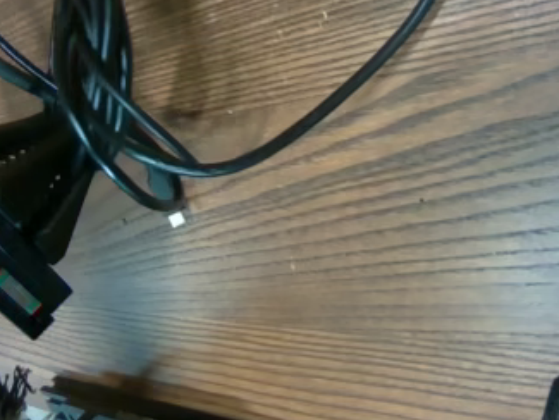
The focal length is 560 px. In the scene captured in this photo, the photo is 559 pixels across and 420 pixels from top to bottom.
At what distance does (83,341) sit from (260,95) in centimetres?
30.7

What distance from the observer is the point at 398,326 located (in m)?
0.262

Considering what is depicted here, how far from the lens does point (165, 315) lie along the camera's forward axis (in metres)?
0.369

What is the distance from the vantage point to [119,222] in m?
0.349

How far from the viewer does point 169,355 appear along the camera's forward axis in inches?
15.44

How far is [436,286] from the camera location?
240 millimetres

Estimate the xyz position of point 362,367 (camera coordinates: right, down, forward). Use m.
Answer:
(0.043, 0.081, 0.289)

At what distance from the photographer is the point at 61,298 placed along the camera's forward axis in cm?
25.6

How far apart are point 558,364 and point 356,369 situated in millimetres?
101

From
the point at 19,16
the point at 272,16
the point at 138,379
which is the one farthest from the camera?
the point at 138,379

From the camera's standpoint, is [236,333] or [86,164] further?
[236,333]

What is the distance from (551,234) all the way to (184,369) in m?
0.269

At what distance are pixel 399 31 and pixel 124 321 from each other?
0.297 m

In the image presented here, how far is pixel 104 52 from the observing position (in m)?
0.232

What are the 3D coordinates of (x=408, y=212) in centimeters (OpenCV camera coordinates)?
(5.3, 0.1, 23.0)

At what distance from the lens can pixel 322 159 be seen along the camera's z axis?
242 millimetres

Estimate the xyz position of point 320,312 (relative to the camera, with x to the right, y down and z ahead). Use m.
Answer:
(0.021, 0.052, 0.287)

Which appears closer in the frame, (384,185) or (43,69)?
(384,185)

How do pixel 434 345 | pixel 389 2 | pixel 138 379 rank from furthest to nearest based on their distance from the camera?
pixel 138 379 → pixel 434 345 → pixel 389 2

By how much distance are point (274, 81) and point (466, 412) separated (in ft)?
0.582

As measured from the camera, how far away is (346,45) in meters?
0.211

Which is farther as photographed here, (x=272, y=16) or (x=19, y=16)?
(x=19, y=16)

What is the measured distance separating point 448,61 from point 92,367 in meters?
0.400
